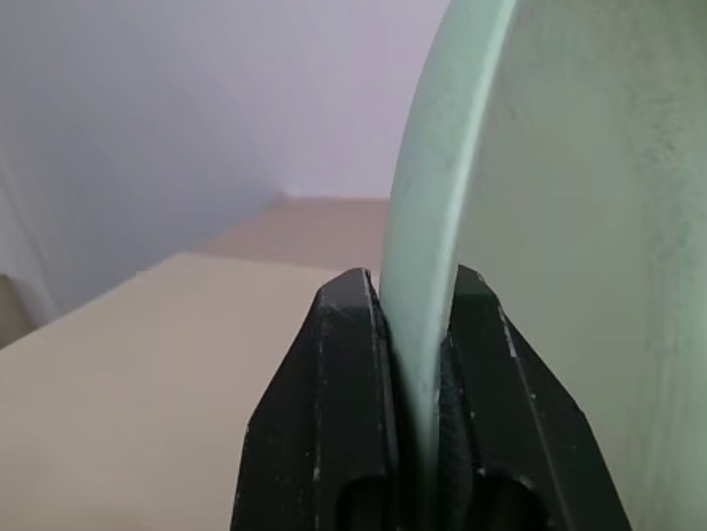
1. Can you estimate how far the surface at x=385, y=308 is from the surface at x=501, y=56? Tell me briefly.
I get 0.031 m.
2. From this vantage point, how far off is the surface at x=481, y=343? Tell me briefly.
The camera is 0.069 m from the surface at x=481, y=343.
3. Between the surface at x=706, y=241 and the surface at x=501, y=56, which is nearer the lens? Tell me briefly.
Closer: the surface at x=501, y=56
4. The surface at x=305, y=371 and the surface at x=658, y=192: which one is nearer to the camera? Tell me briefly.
The surface at x=305, y=371, by the look of it.
